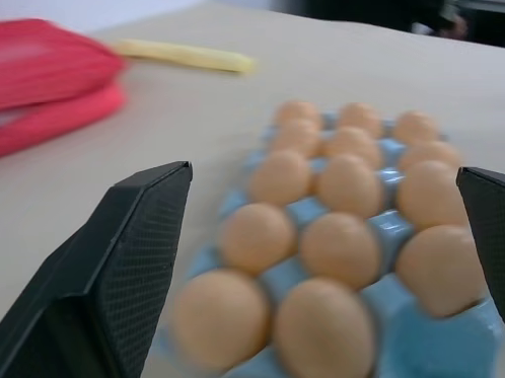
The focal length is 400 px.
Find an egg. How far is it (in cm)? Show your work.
Pixel: (323, 335)
Opposite edges: (273, 335), (374, 335)
Size in the image = 374 - 273 = 101 px
Real size ≈ 4.0 cm
Depth = focal length · real size / size in the image = 400 · 4.0 / 101 = 15.8 cm
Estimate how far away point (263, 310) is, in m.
0.17
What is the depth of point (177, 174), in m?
0.09
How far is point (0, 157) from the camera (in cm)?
34.3
